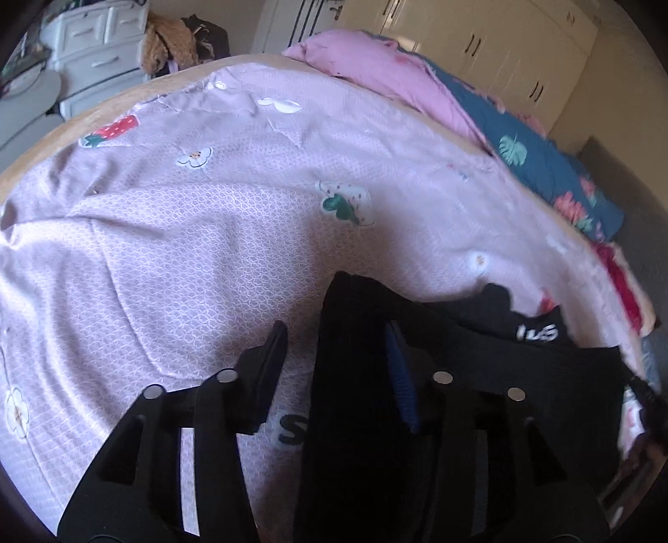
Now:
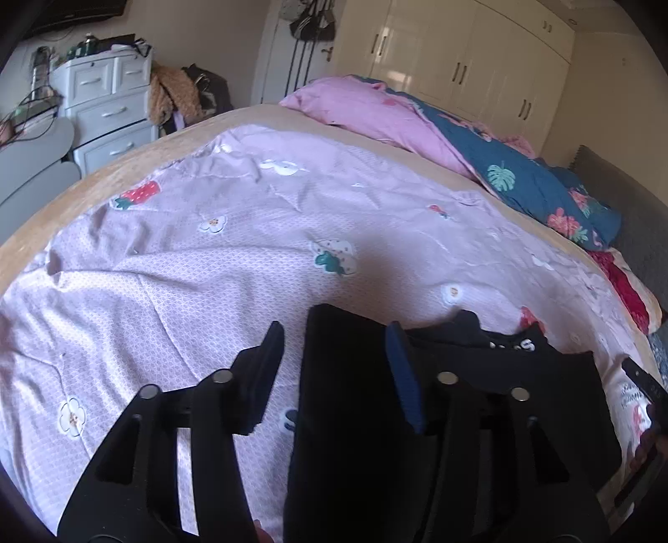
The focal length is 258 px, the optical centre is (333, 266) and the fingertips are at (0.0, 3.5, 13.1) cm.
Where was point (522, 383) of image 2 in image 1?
[534, 378]
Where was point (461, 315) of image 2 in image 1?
[488, 289]
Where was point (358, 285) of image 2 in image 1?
[376, 241]
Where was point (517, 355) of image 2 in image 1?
[534, 346]
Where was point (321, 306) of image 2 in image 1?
[336, 278]
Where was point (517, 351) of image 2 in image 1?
[536, 340]
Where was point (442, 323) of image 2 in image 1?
[468, 297]
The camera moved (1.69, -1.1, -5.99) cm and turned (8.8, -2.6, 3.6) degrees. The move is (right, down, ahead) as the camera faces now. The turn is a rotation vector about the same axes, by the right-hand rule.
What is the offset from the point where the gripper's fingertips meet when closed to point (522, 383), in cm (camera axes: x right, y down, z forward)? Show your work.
Match in image 1: (534, 378)
Lens distortion: too large to triangulate
Estimated depth: about 19.6 cm
Right of the camera: about 20.0 cm
Down from the camera: about 12.4 cm
Offset = (right, down, depth) - fingertips = (20.0, 12.4, 19.6) - (0.0, 3.5, 13.1) = (20.0, 8.9, 6.5) cm
Would the fingertips close on that exact spot? no
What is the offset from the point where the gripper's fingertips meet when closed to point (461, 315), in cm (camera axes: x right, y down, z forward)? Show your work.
Match in image 1: (488, 289)
Lens distortion: too large to triangulate
Estimated depth: about 24.7 cm
Right of the camera: about 13.6 cm
Down from the camera: about 5.2 cm
Offset = (right, down, depth) - fingertips = (13.6, 5.2, 24.7) - (0.0, 3.5, 13.1) = (13.6, 1.7, 11.6) cm
Would the fingertips close on that exact spot? no
